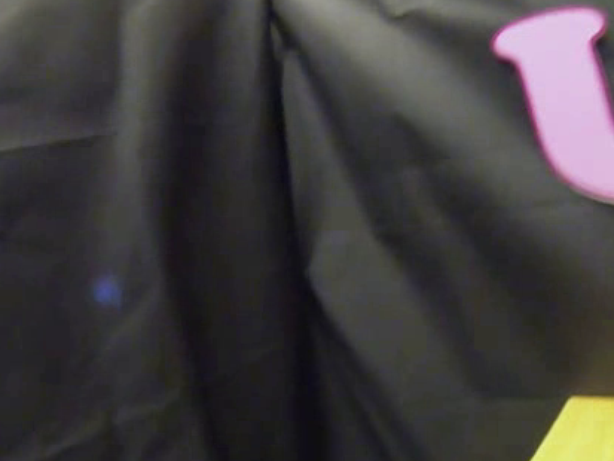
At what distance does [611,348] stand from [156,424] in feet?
2.09

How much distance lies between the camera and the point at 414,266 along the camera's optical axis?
72.4 centimetres

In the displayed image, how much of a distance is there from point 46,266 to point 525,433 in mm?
757

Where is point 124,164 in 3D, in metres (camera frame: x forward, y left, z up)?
(0.620, 0.254, 0.111)

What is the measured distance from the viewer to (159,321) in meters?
0.60

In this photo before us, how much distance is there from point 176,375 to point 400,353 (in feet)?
1.18

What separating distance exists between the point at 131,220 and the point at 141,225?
0.053ft

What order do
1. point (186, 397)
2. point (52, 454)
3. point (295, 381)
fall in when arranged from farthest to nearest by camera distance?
point (295, 381) → point (186, 397) → point (52, 454)

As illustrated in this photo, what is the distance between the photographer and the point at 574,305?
563 millimetres

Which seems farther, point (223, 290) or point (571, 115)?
point (223, 290)

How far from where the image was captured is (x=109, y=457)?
52.1cm

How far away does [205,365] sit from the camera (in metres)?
0.64

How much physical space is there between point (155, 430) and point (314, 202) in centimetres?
46.3

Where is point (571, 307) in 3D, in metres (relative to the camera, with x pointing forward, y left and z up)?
(0.567, -0.359, -0.110)

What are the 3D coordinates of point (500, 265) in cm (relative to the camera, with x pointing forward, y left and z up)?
(63.2, -27.2, -5.1)

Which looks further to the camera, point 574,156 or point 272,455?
point 272,455

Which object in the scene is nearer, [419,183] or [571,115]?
[571,115]

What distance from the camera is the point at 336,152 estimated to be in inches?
30.59

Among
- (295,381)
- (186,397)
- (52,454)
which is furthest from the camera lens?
(295,381)

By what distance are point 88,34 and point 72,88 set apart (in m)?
0.11

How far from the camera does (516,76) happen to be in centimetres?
56.8

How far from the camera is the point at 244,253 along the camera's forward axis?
709 millimetres

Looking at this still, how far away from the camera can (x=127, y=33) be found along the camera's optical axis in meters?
0.65
